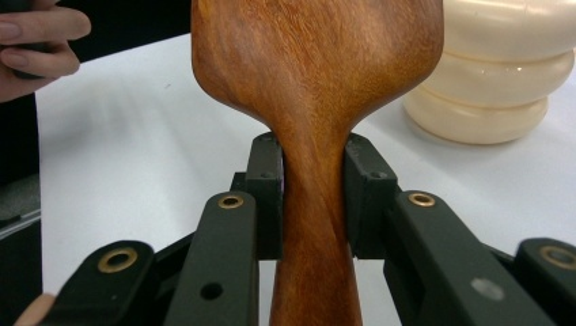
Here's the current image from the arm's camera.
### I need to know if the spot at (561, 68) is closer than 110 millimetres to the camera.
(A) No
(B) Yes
A

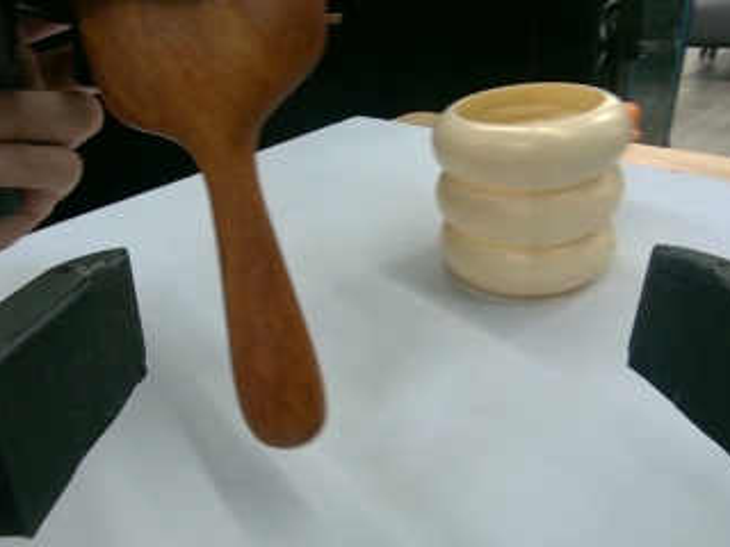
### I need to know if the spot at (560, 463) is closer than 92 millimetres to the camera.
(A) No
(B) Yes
A

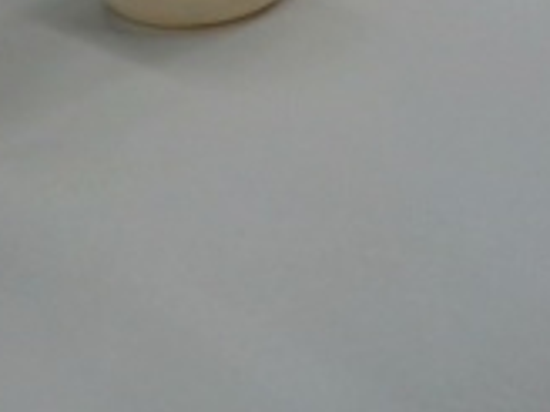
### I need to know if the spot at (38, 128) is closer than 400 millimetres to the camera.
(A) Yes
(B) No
A

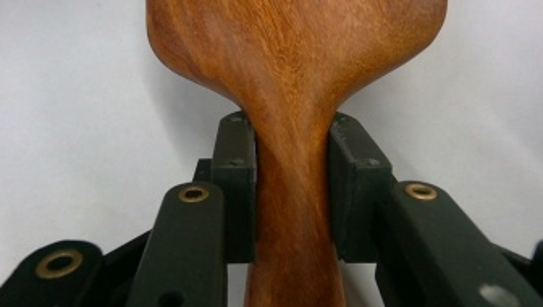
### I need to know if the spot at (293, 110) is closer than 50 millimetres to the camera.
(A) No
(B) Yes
A

